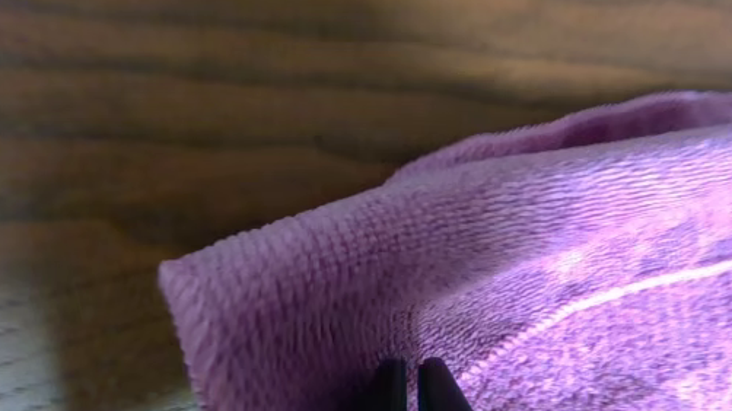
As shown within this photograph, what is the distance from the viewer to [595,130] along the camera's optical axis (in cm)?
13.6

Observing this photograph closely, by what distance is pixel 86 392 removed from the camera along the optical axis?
0.10 m

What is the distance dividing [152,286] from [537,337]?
3.82 inches

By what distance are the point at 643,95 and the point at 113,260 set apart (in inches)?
6.26

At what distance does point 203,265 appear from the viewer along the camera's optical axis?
8.6 cm

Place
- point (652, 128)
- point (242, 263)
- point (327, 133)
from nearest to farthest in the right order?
1. point (242, 263)
2. point (327, 133)
3. point (652, 128)

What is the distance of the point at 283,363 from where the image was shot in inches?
3.53

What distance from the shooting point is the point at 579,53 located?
0.457ft

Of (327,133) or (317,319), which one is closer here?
(317,319)

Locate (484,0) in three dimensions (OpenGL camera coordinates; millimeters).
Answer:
(32, 55, -126)

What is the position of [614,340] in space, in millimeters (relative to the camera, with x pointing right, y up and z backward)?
(77, -42, -139)

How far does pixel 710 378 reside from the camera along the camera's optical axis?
0.500 ft

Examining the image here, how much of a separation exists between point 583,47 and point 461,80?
1.84 inches

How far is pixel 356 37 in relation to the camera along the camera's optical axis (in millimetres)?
113

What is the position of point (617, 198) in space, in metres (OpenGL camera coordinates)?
(0.068, 0.002, -0.122)

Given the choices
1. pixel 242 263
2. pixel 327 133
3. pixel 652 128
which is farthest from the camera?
pixel 652 128

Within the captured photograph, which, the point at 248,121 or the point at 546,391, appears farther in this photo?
the point at 546,391

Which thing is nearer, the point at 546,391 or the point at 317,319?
the point at 317,319

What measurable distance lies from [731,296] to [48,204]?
20.3cm

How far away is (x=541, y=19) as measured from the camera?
0.437 ft

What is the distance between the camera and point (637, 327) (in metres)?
0.14

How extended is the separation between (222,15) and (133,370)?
76mm

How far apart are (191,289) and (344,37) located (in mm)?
66
